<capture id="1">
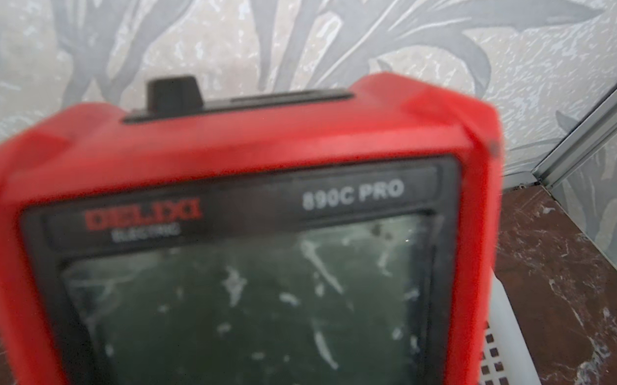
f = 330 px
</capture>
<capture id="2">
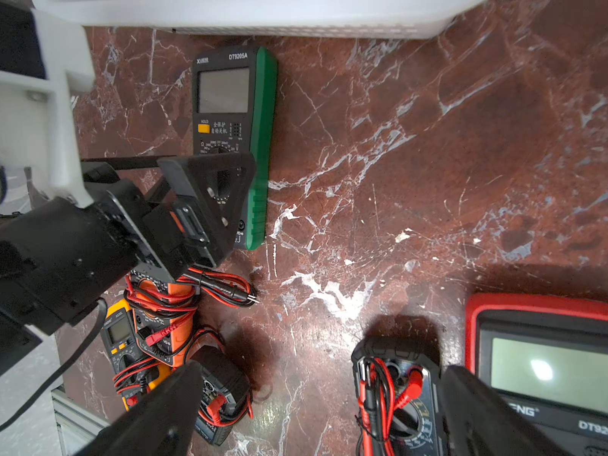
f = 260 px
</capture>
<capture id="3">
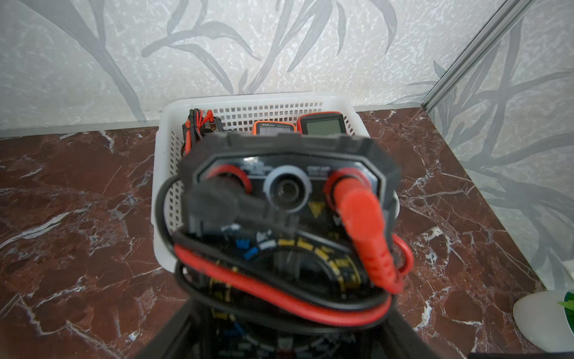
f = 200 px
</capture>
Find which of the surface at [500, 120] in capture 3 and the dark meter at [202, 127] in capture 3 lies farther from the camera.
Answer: The more distant is the surface at [500, 120] in capture 3.
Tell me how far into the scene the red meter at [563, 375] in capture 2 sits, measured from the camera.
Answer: It's about 13.6 cm away.
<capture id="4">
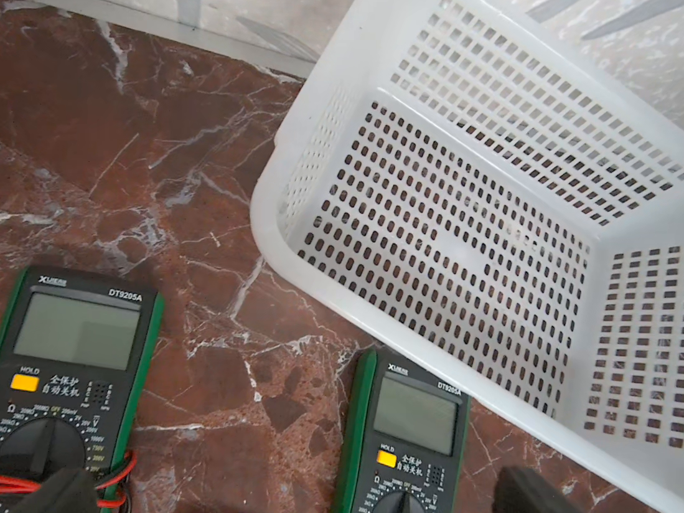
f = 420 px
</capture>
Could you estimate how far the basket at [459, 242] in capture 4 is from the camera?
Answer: Somewhere near 38.6 cm.
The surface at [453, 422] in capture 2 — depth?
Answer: 8.5 cm or so.
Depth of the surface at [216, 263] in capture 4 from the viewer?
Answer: The camera is 30.6 cm from the surface at [216, 263] in capture 4.
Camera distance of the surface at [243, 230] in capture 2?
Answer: The surface at [243, 230] in capture 2 sits about 24.8 cm away.
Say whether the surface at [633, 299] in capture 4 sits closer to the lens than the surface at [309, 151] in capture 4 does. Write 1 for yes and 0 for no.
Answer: 0
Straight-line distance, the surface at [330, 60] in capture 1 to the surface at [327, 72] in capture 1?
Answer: Straight line: 1.1 cm.
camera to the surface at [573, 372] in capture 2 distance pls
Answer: Its depth is about 13.4 cm.
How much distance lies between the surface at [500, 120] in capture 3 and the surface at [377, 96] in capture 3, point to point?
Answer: They're about 29.3 cm apart.
